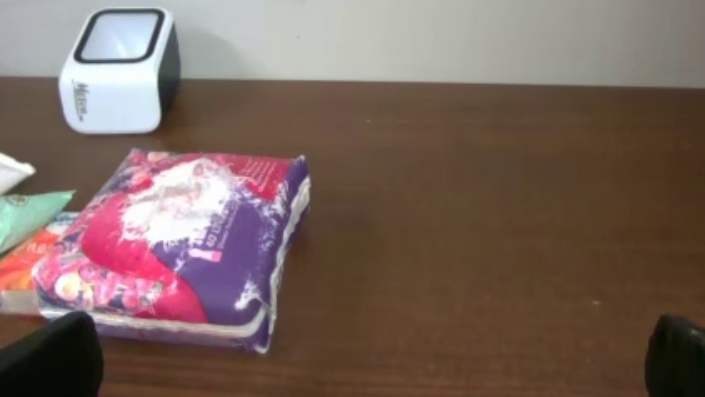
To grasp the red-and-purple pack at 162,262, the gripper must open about 12.0 centimeters.
